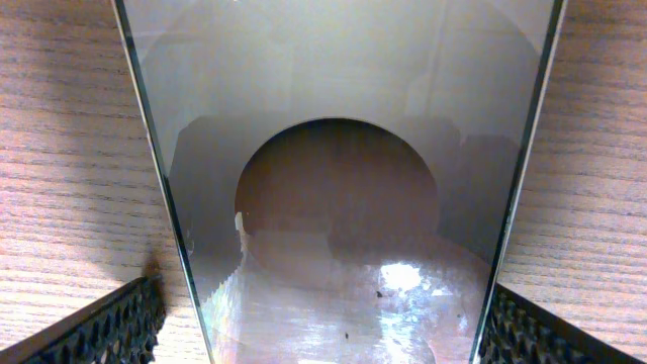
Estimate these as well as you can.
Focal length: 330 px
[request] For alignment with the phone @ (334, 203), what lateral step should the arm take in cm?
[reply] Best guess: 0.3 centimeters right.
[request] Using the camera on the wrist, should the hand be nudged up or down to point right at the phone @ (334, 203)?
[reply] Up, toward the phone @ (334, 203).
